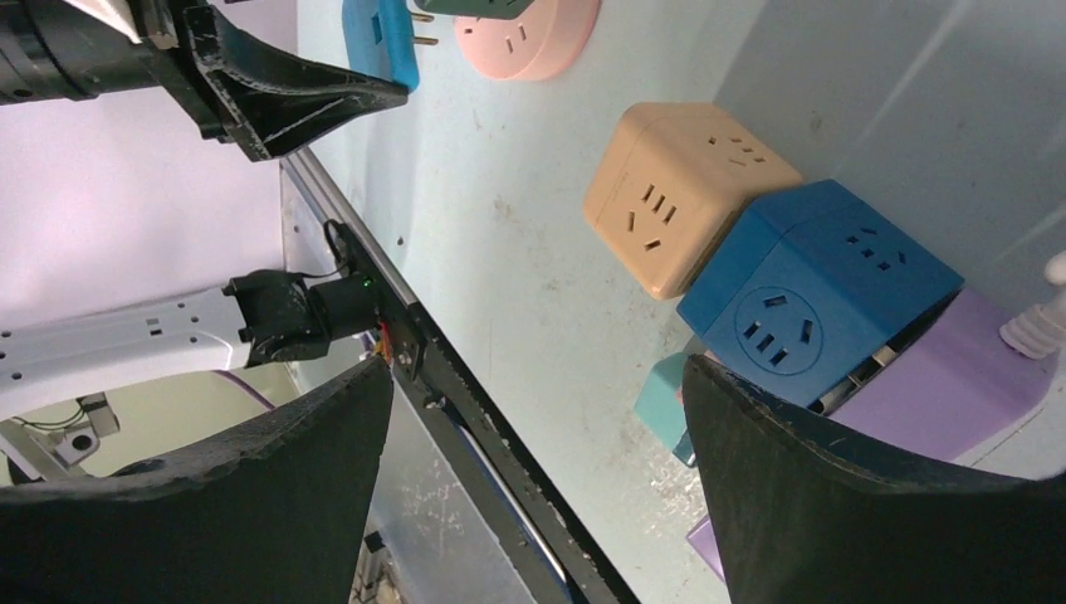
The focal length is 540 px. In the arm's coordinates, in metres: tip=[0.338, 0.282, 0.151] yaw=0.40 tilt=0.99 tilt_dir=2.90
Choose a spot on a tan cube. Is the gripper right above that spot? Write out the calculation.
Tan cube: pixel (685, 190)
Going straight down, the gripper lands at: (714, 299)
Offset right in the image ≈ -0.012 m
Offset up in the image ≈ 0.039 m
Image right, in the arm's axes = (cos(yaw), sin(yaw)) = (cos(0.40), sin(0.40)) = (0.921, 0.389)
Image up, in the arm's axes = (-sin(yaw), cos(yaw)) = (-0.389, 0.921)
Move = offset right · image right + offset up · image up = -0.012 · (0.921, 0.389) + 0.039 · (-0.389, 0.921) = (-0.026, 0.031) m
New position = tip + move = (0.338, 0.282) + (-0.026, 0.031) = (0.312, 0.313) m
Length of the move = √((-0.026)² + 0.031²) = 0.040 m
Lined up (within 0.02 m)? 0.040 ≥ 0.02, so no
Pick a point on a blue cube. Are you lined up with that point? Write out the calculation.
Blue cube: pixel (817, 290)
Going straight down, the gripper lands at: (714, 299)
Offset right in the image ≈ 0.036 m
Offset up in the image ≈ 0.013 m
Image right, in the arm's axes = (cos(yaw), sin(yaw)) = (cos(0.40), sin(0.40)) = (0.921, 0.389)
Image up, in the arm's axes = (-sin(yaw), cos(yaw)) = (-0.389, 0.921)
Move = offset right · image right + offset up · image up = 0.036 · (0.921, 0.389) + 0.013 · (-0.389, 0.921) = (0.028, 0.026) m
New position = tip + move = (0.338, 0.282) + (0.028, 0.026) = (0.366, 0.308) m
Length of the move = √(0.028² + 0.026²) = 0.038 m
Lined up (within 0.02 m)? 0.038 ≥ 0.02, so no
